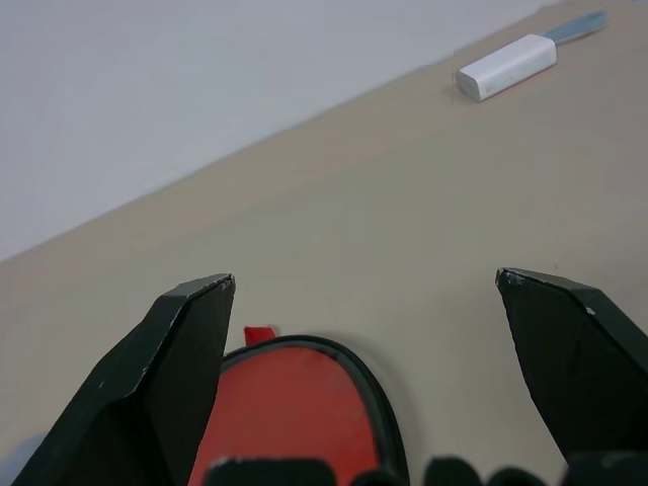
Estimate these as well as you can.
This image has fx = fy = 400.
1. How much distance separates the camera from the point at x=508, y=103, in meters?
The point at x=508, y=103 sits about 0.394 meters away.
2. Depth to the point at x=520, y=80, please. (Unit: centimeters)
That's 40.7 centimeters.
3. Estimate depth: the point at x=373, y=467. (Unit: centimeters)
19.4 centimeters from the camera.
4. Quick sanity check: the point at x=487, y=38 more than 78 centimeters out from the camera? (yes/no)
no
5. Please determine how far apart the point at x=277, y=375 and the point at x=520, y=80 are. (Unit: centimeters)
Estimated: 37.5 centimeters.
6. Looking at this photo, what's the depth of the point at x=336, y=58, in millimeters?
It's 532 millimeters away.
